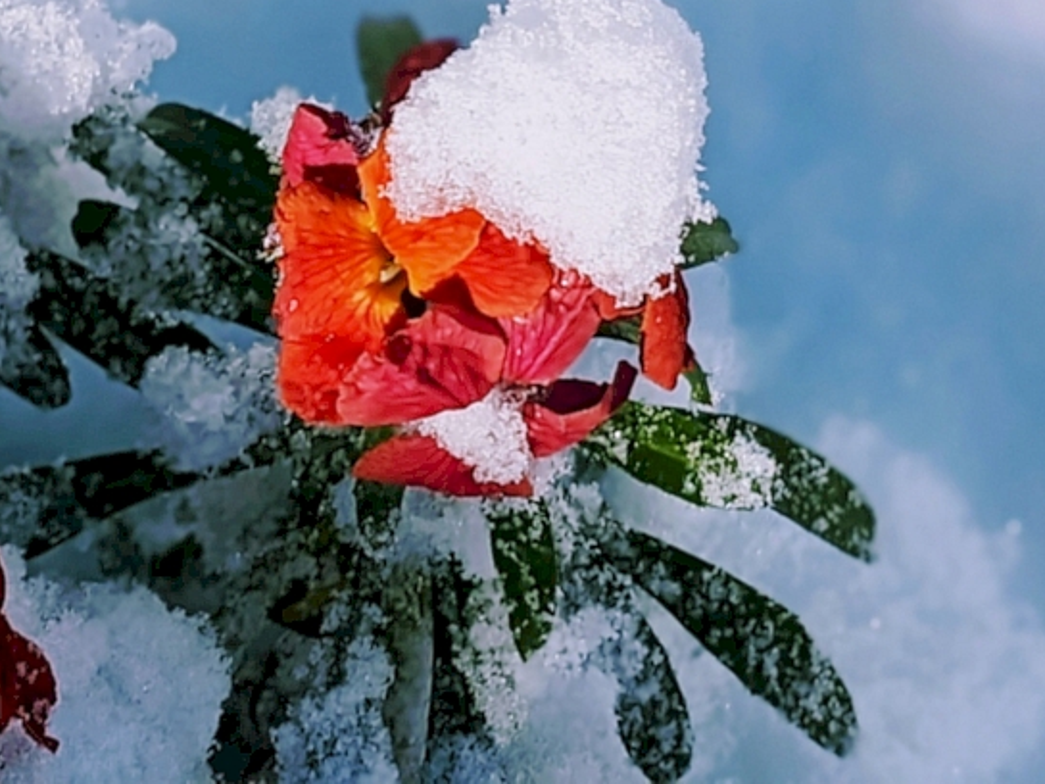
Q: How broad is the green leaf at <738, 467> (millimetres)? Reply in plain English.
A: I'd estimate 9 mm.
